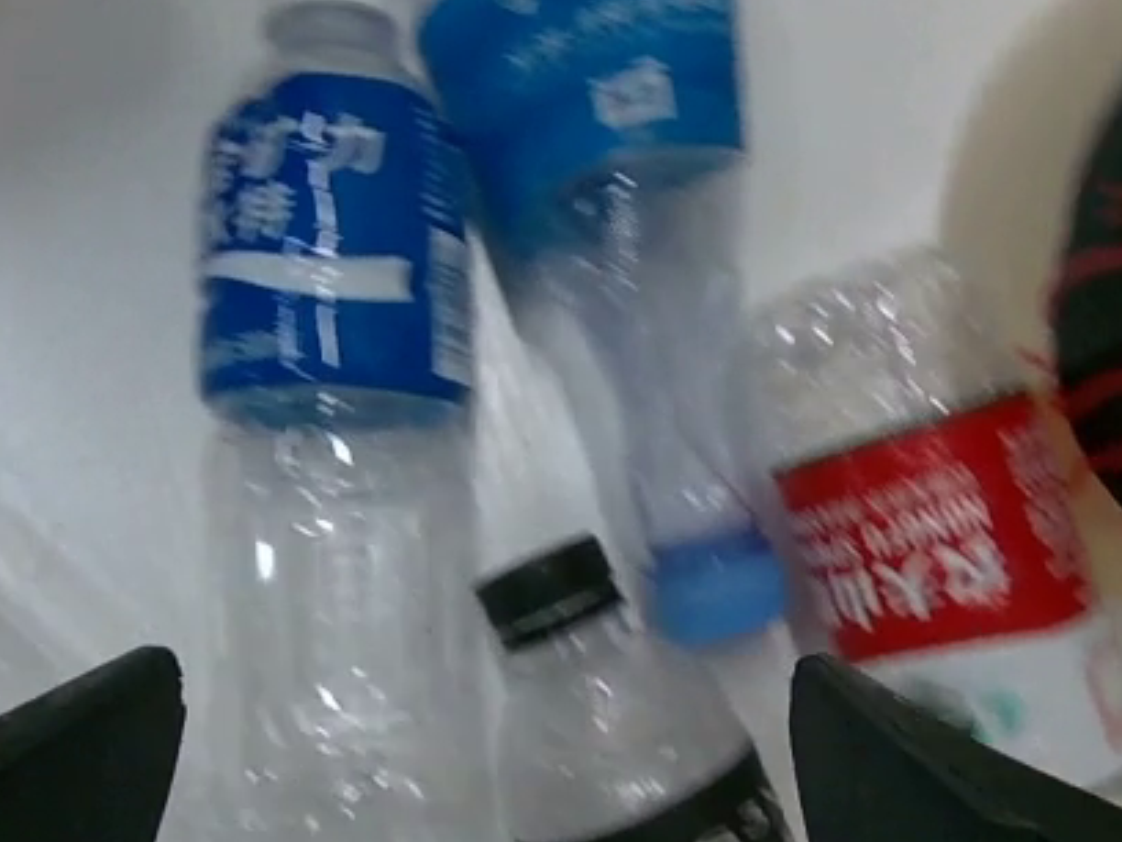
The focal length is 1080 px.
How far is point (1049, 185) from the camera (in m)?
0.293
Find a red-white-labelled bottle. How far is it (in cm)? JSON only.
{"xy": [897, 433], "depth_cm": 23.5}
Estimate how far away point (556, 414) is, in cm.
29.1
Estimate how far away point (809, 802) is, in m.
0.140
